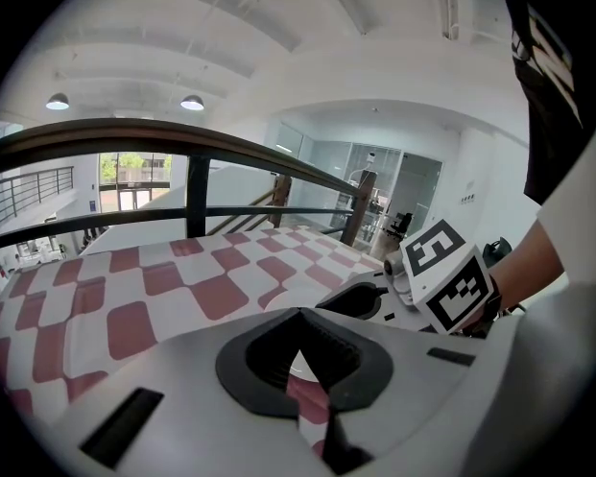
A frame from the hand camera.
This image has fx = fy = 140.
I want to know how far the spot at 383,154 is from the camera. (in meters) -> Maybe 2.845 meters.
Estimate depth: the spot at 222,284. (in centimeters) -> Looks like 22.8 centimeters.
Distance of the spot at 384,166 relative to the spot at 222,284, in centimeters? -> Roughly 386.3 centimeters.
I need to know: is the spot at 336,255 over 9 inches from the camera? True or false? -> true
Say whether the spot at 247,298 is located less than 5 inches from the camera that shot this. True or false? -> false
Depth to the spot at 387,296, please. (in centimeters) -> Estimated at 13.8 centimeters.
